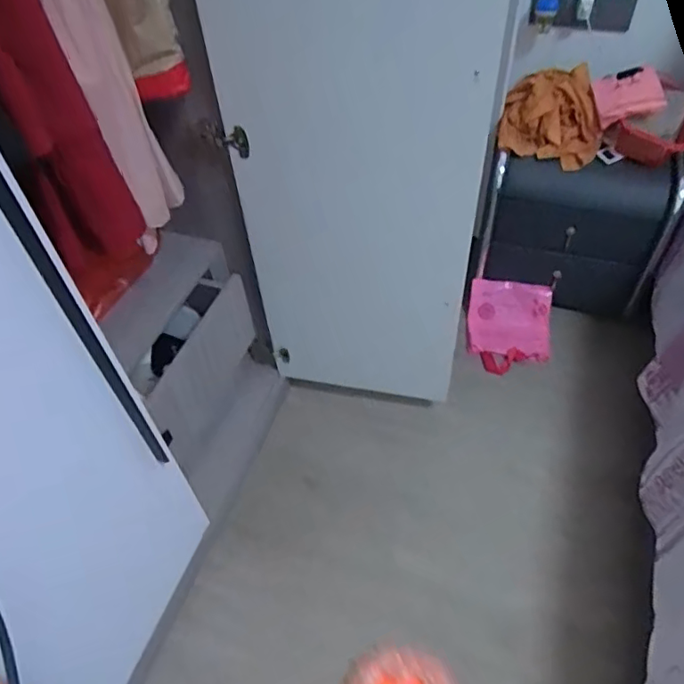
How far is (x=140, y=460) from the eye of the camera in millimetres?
1034

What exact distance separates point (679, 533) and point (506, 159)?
0.898m

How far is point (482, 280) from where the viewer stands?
1.607m

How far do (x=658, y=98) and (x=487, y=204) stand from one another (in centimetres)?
43.1

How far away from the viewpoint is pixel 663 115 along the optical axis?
131.2 cm

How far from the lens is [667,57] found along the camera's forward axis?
1393 millimetres

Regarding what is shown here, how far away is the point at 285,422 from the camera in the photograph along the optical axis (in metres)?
1.551

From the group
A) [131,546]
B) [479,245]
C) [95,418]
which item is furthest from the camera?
[479,245]

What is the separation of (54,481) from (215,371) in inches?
14.85

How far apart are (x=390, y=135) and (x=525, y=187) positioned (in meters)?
0.608

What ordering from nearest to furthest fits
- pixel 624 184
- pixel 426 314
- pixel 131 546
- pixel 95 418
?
pixel 95 418
pixel 131 546
pixel 426 314
pixel 624 184

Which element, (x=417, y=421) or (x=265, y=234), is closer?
(x=265, y=234)

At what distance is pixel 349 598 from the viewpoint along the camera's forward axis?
137.9cm

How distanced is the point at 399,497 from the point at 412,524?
76 mm

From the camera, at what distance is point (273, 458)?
153.2 centimetres

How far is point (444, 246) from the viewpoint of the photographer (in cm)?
109.7

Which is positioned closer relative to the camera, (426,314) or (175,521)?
(175,521)

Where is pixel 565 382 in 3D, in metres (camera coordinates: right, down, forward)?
(0.623, 0.113, 1.572)

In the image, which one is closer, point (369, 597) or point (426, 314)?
point (426, 314)

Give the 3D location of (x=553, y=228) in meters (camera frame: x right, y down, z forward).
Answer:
(0.552, -0.296, 1.471)

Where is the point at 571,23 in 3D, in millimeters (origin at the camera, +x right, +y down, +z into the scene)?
(557, -773, 1368)

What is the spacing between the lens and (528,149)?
1.435 meters

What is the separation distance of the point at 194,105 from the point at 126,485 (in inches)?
27.12
